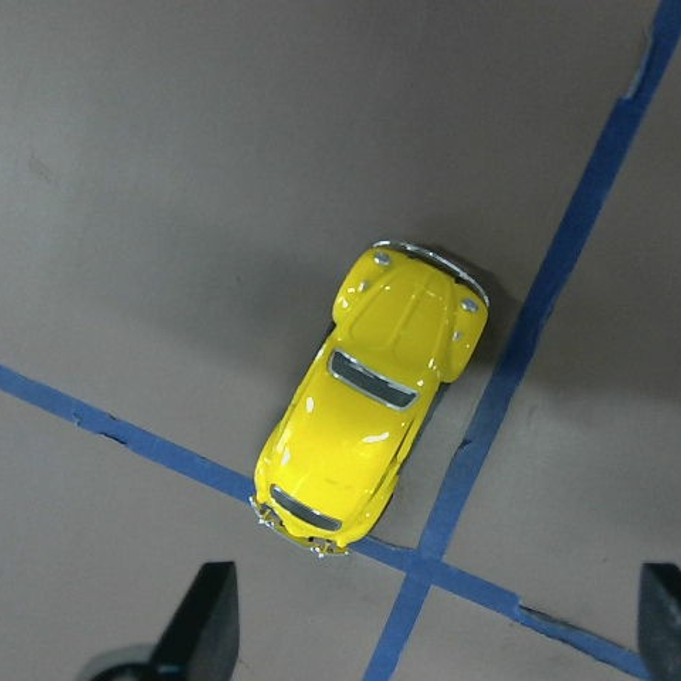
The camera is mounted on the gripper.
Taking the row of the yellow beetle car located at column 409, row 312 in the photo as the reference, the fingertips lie below it.
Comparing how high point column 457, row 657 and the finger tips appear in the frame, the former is lower.
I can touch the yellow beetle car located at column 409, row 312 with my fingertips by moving 5 mm left, 62 mm up and 50 mm forward.
